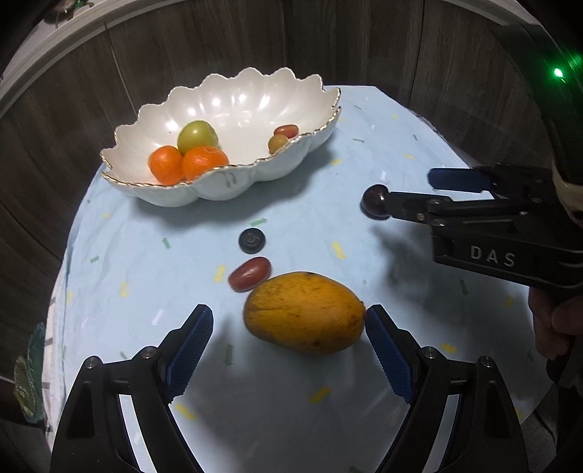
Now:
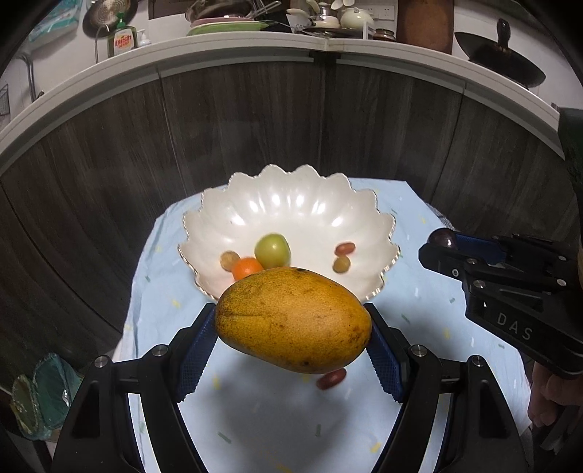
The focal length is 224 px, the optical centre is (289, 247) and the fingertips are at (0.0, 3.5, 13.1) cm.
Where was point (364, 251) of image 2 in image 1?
[306, 131]
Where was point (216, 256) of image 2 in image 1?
[146, 161]
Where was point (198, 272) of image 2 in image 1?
[120, 174]
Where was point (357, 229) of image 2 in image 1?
[305, 114]
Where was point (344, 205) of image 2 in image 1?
[290, 95]
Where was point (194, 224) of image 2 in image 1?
[126, 135]
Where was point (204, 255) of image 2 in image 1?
[130, 160]
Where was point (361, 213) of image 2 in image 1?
[308, 100]
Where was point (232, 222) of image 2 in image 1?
[169, 130]
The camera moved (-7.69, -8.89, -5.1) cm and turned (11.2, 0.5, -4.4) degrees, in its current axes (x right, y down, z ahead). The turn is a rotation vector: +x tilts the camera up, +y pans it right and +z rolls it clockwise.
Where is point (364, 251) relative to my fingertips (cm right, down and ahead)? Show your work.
Same point in image 1: (306, 131)
Lens distortion: too large to triangulate
Depth by eye ≈ 30.3 cm
Right of the camera ≈ 10.5 cm
Down from the camera ≈ 0.5 cm
From the fingertips = (right, down, depth) - fingertips = (10.5, 0.5, 30.3) - (0.0, 3.5, 13.1) = (10.5, -3.0, 17.2) cm
Between the fingers? no
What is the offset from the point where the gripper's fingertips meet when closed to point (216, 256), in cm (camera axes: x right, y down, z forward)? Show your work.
Same point in image 1: (146, 161)
Lens distortion: too large to triangulate
Depth by eye ≈ 30.0 cm
Right of the camera ≈ -10.0 cm
Down from the camera ≈ 1.3 cm
From the fingertips = (right, down, depth) - fingertips = (-10.0, 1.3, 30.0) - (0.0, 3.5, 13.1) = (-10.0, -2.2, 16.9) cm
Between the fingers? no
